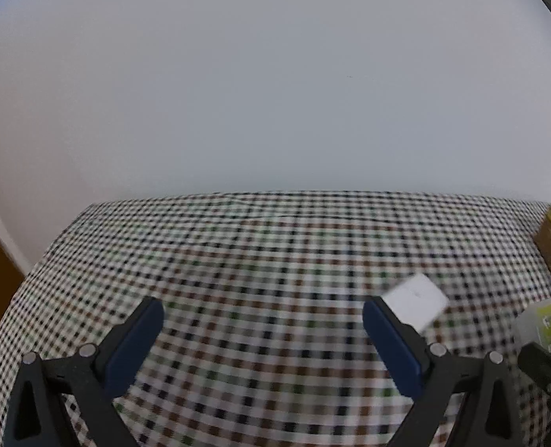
<question>What is the distance between the camera and the tabletop located at (269, 236)?
A. 20.3 inches B. 34.6 inches C. 58.8 inches D. 12.0 inches</question>
<answer>D</answer>
<question>What is the direct line distance between the surface at (212, 170) and the tabletop located at (269, 236)?
A. 35.1 inches B. 6.7 inches C. 11.6 inches D. 20.2 inches</question>
<answer>B</answer>
<question>What's nearer the camera in this picture, the surface at (121, 227) or the surface at (418, 236)?
A. the surface at (418, 236) B. the surface at (121, 227)</question>
<answer>A</answer>
<question>What distance is the surface at (301, 381) from the camera at?
A. 9.5 inches B. 20.2 inches C. 13.8 inches D. 6.5 inches</question>
<answer>D</answer>
<question>How far away from the viewer does the surface at (465, 153) sit?
A. 11.5 inches B. 39.6 inches C. 21.3 inches</question>
<answer>A</answer>
<question>Find the distance between the surface at (142, 76) and the camera.
A. 4.7 inches B. 18.0 inches C. 7.4 inches D. 11.5 inches</question>
<answer>D</answer>
<question>Depth of the surface at (212, 170) from the viewer?
A. 15.4 inches B. 32.8 inches C. 69.8 inches D. 148.6 inches</question>
<answer>A</answer>
